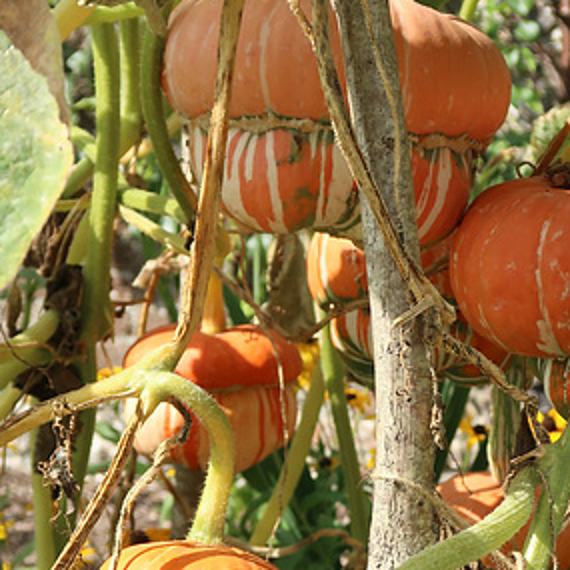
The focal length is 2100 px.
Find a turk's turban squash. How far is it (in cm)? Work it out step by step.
Pixel: (299, 117)
Edges: (167, 93), (499, 125)
Span in pixels = sqrt((499 - 167)^2 + (125 - 93)^2) = 334 px
True span ≈ 21.4 cm
Depth = focal length * true span / span in pixels = 2100 * 21.4 / 334 = 134.6 cm
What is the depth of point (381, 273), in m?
1.198
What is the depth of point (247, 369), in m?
1.676
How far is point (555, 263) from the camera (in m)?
1.272
